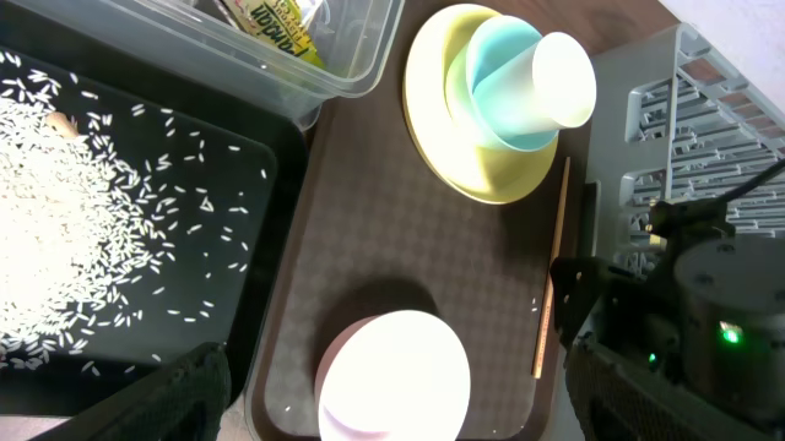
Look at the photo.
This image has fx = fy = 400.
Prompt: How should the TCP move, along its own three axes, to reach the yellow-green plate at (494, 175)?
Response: Right: 9.5 cm, down: 5.7 cm, forward: 29.4 cm

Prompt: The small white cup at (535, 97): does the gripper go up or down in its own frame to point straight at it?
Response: Up

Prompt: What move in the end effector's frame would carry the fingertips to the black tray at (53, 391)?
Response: Left: 18.6 cm, down: 10.5 cm, forward: 8.1 cm

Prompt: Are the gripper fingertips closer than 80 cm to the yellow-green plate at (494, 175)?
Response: Yep

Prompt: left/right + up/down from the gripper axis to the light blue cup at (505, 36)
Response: Right: 9.9 cm, up: 6.5 cm

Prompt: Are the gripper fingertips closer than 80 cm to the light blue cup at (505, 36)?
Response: Yep

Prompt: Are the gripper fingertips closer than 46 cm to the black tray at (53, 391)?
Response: Yep

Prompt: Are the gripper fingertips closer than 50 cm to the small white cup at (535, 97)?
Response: Yep

